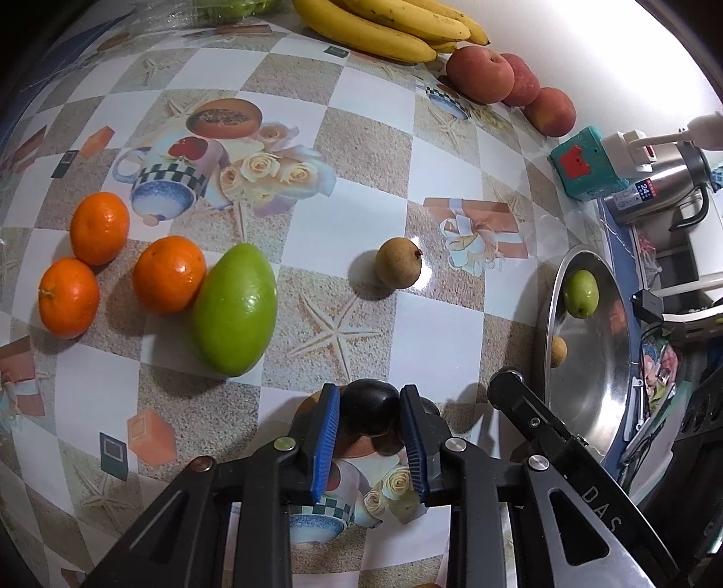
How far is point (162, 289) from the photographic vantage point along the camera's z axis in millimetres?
87

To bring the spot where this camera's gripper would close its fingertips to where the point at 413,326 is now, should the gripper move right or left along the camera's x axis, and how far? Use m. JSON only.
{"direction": "right", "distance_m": 0.027}

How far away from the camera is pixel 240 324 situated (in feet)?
0.31

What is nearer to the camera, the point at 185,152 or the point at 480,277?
the point at 185,152

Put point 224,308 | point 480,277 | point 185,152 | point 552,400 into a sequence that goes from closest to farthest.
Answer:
point 224,308 → point 185,152 → point 480,277 → point 552,400

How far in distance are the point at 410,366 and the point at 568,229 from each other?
25.2cm

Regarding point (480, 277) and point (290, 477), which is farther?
point (480, 277)

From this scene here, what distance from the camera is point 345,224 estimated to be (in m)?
0.15

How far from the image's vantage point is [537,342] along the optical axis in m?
0.18

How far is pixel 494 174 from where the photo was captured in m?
0.20

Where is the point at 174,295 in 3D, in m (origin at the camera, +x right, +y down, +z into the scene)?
(-0.076, -0.009, 0.090)

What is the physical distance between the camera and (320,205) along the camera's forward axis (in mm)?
143

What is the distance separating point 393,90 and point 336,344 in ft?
0.68

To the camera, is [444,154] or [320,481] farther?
[444,154]

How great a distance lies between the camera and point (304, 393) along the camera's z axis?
13.1 centimetres

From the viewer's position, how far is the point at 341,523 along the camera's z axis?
0.13 metres

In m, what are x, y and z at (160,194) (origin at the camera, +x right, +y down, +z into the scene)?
(-0.114, -0.069, 0.111)

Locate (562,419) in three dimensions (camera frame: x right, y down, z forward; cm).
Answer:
(18.9, 9.8, 20.5)

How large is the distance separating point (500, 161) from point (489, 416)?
0.722 ft

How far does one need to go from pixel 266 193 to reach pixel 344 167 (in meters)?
0.05

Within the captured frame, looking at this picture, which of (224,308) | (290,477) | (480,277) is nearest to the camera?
(290,477)

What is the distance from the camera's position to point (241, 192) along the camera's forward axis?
129mm

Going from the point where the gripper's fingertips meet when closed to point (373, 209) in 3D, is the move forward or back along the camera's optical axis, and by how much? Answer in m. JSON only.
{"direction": "forward", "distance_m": 0.024}

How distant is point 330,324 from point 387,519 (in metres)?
0.12

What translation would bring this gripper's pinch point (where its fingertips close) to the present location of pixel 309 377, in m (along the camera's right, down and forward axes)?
(-0.027, -0.006, 0.002)

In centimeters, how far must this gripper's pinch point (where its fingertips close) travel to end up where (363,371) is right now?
1.4

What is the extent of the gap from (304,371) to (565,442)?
0.394 ft
